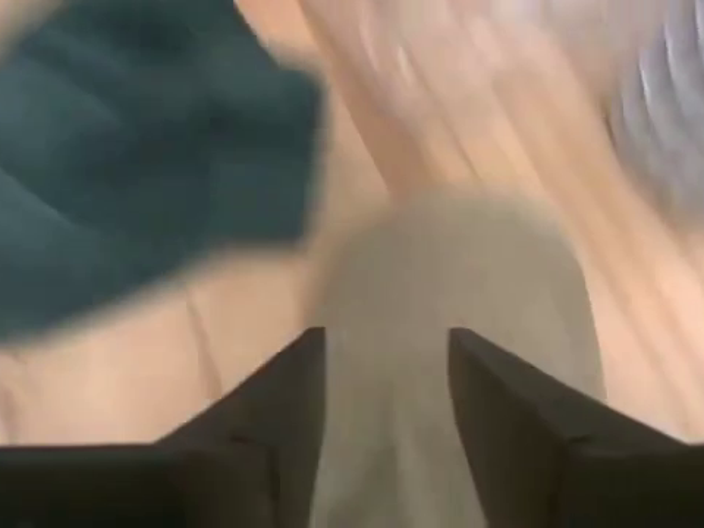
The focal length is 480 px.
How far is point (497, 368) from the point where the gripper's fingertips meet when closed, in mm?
30

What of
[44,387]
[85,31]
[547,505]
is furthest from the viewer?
[85,31]

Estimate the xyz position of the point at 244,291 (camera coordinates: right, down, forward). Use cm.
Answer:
(-5.2, 1.3, 22.8)

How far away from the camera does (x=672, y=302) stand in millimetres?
253

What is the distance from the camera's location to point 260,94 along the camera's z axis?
0.816ft

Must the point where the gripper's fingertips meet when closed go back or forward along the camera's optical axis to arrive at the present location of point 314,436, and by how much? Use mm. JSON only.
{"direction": "back", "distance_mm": 22}

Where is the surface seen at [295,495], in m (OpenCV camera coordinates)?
(-0.008, 0.035, 0.071)

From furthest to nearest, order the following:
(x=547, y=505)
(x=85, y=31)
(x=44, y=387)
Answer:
(x=85, y=31) > (x=44, y=387) > (x=547, y=505)

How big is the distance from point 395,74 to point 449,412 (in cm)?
18.3

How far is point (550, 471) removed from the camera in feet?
0.212

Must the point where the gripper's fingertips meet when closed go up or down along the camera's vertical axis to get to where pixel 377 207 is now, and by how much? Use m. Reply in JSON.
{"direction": "up", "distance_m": 0.048}

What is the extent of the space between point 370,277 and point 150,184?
11.8 cm

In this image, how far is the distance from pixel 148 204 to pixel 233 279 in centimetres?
5.6

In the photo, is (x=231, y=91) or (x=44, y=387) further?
(x=231, y=91)

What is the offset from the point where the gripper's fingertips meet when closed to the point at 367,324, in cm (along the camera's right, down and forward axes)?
(-0.3, 1.0, 11.8)

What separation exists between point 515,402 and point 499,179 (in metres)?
0.206

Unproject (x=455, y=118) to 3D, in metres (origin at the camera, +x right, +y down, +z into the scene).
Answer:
(0.058, -0.082, 0.266)

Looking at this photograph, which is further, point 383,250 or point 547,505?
point 383,250

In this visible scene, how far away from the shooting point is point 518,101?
27.5 centimetres

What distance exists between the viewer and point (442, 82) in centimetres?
27.2

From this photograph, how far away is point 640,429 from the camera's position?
0.064m

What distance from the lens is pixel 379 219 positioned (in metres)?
0.246

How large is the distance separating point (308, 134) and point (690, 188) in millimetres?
212

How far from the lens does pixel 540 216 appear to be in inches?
10.13

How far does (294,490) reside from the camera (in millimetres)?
69

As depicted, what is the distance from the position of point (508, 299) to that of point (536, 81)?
13.5 cm

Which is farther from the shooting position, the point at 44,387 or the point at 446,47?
the point at 446,47
